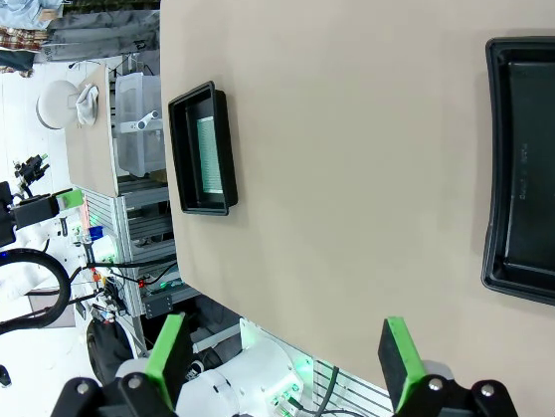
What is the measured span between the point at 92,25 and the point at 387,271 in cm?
242.4

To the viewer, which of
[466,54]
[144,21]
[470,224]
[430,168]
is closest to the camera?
[466,54]

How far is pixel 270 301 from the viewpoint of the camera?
1.649ft

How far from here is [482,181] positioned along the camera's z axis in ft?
0.855

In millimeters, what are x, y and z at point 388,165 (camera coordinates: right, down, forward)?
(106, -41, 327)

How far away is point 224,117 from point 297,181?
6.04 inches

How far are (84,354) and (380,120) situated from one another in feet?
9.929

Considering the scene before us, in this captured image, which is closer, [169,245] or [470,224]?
[470,224]

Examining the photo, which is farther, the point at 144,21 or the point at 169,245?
the point at 144,21

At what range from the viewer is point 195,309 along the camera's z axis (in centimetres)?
257.2

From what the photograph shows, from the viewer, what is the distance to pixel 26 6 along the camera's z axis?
1205 mm

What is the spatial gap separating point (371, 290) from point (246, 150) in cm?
24.8

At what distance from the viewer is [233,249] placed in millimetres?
551

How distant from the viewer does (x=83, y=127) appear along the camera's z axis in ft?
5.581

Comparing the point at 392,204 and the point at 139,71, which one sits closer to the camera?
the point at 392,204

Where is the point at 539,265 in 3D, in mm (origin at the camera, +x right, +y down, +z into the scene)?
(211, 43, 229)

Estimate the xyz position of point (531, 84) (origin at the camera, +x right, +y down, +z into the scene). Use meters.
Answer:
(0.194, -0.098, 0.211)

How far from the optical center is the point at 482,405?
77 mm

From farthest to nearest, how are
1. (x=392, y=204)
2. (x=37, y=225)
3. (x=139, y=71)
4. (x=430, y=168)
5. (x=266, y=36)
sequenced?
(x=139, y=71) > (x=37, y=225) > (x=266, y=36) > (x=392, y=204) > (x=430, y=168)

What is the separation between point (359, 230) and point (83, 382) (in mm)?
316

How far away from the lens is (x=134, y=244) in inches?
63.35

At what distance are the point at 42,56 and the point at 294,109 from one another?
2.246 m

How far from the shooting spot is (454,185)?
0.922 ft
